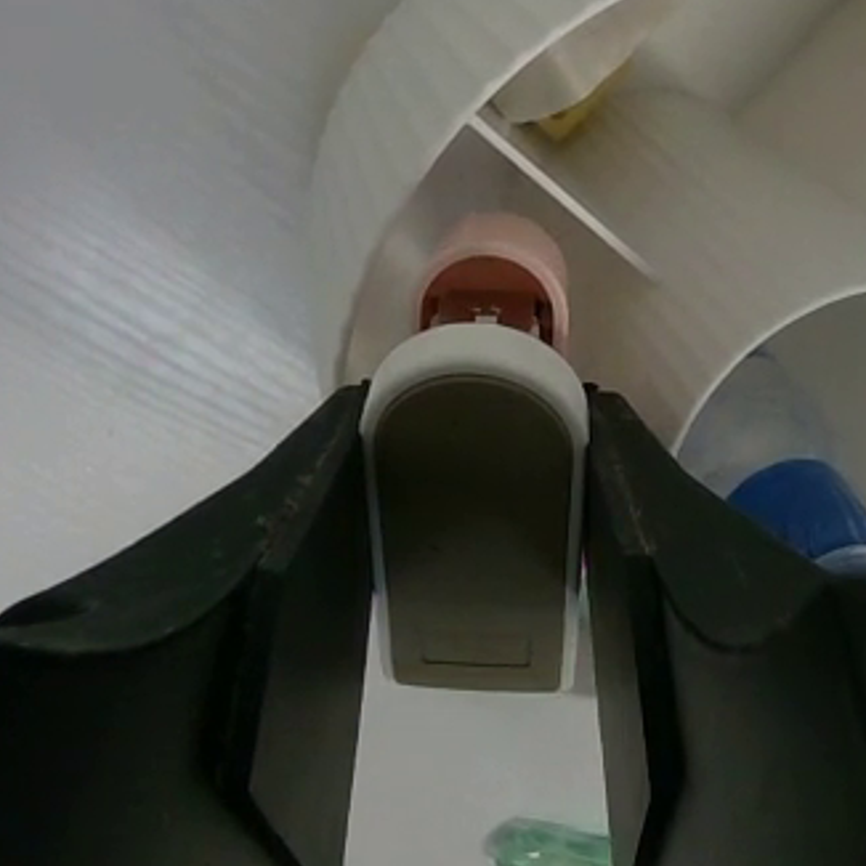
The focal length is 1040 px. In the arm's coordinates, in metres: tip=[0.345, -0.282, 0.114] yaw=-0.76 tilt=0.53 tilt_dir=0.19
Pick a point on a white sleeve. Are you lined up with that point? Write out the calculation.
White sleeve: pixel (474, 521)
Where the gripper would land: (480, 411)
Offset right in the image ≈ -0.007 m
Offset up in the image ≈ -0.004 m
Image right, in the arm's axes = (cos(yaw), sin(yaw)) = (cos(-0.76), sin(-0.76)) = (0.725, -0.689)
Image up, in the arm's axes = (-sin(yaw), cos(yaw)) = (0.689, 0.725)
Move = offset right * image right + offset up * image up = -0.007 * (0.725, -0.689) + (-0.004) * (0.689, 0.725) = (-0.008, 0.002) m
Target = tip + move = (0.345, -0.282) + (-0.008, 0.002) = (0.337, -0.280) m
Distance to move = sqrt((-0.008)^2 + 0.002^2) = 0.008 m
Lined up (within 0.02 m)? 0.008 < 0.02, so yes
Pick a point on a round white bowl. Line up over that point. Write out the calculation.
Round white bowl: pixel (468, 17)
Where the gripper would land: (480, 411)
Offset right in the image ≈ 0.010 m
Offset up in the image ≈ 0.048 m
Image right, in the arm's axes = (cos(yaw), sin(yaw)) = (cos(-0.76), sin(-0.76)) = (0.725, -0.689)
Image up, in the arm's axes = (-sin(yaw), cos(yaw)) = (0.689, 0.725)
Move = offset right * image right + offset up * image up = 0.010 * (0.725, -0.689) + 0.048 * (0.689, 0.725) = (0.040, 0.028) m
Target = tip + move = (0.345, -0.282) + (0.040, 0.028) = (0.385, -0.254) m
Distance to move = sqrt(0.040^2 + 0.028^2) = 0.049 m
Lined up to begin with (within 0.02 m)? 0.049 >= 0.02, so no
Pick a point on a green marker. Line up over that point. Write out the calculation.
Green marker: pixel (559, 859)
Where the gripper would land: (480, 411)
Offset right in the image ≈ 0.052 m
Offset up in the image ≈ -0.257 m
Image right, in the arm's axes = (cos(yaw), sin(yaw)) = (cos(-0.76), sin(-0.76)) = (0.725, -0.689)
Image up, in the arm's axes = (-sin(yaw), cos(yaw)) = (0.689, 0.725)
Move = offset right * image right + offset up * image up = 0.052 * (0.725, -0.689) + (-0.257) * (0.689, 0.725) = (-0.139, -0.222) m
Target = tip + move = (0.345, -0.282) + (-0.139, -0.222) = (0.206, -0.504) m
Distance to move = sqrt((-0.139)^2 + (-0.222)^2) = 0.262 m
Lined up to begin with (within 0.02 m)? 0.262 >= 0.02, so no
